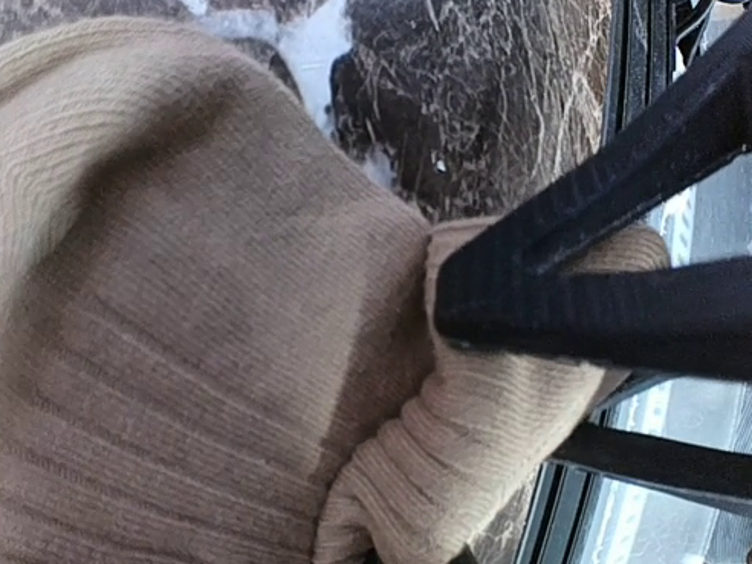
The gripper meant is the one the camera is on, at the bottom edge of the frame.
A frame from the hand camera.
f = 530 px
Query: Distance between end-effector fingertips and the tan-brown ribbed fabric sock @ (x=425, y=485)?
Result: Around 27 mm, I'd say.
